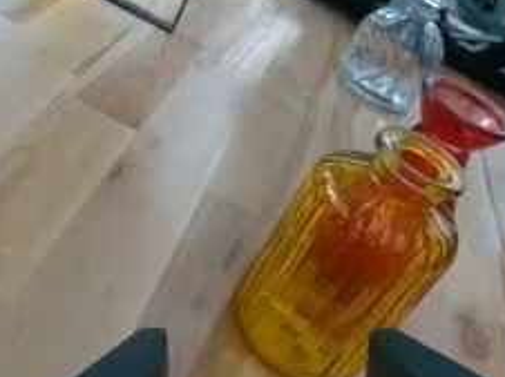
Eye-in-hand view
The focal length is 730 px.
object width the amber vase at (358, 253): 58 mm
